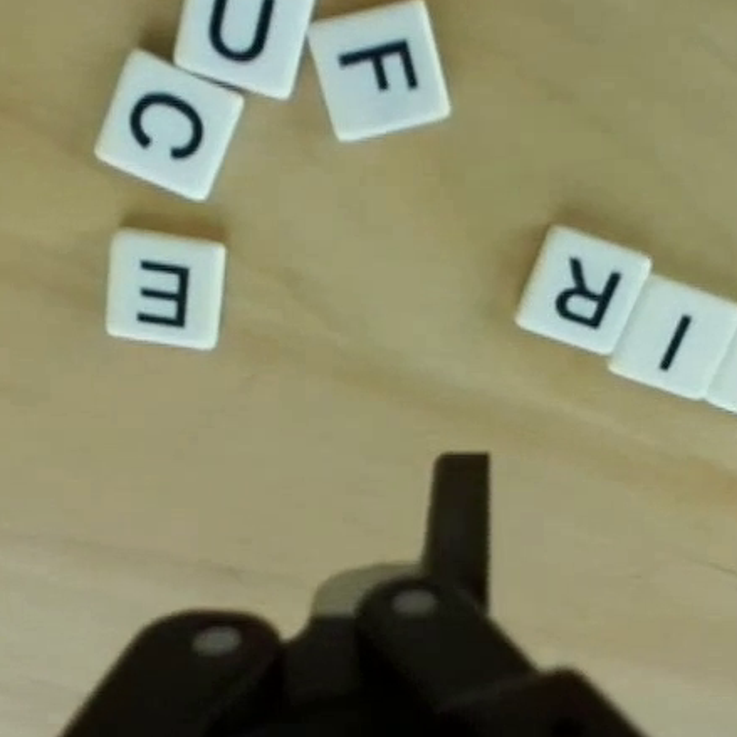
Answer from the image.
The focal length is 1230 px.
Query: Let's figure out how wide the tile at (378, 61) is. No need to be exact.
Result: 2cm
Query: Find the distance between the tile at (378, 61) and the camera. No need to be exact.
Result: 19cm
